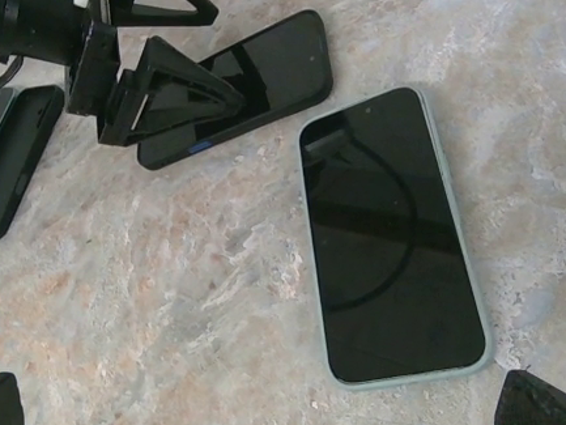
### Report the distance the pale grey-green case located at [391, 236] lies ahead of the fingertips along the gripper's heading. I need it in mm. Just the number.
145

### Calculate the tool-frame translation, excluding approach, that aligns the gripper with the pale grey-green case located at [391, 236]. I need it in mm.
right by 64, down by 44

